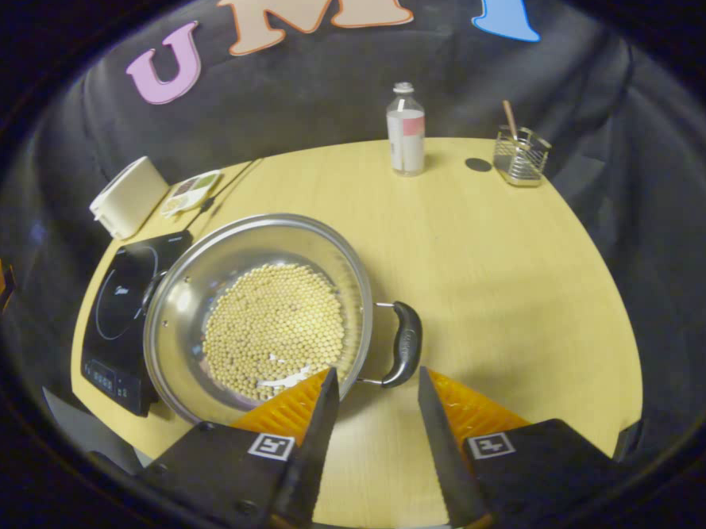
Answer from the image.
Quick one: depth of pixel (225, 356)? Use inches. 11
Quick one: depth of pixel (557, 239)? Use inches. 12
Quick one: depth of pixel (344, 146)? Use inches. 22
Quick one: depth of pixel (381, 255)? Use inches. 13
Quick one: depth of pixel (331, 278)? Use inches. 12
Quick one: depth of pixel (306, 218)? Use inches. 11
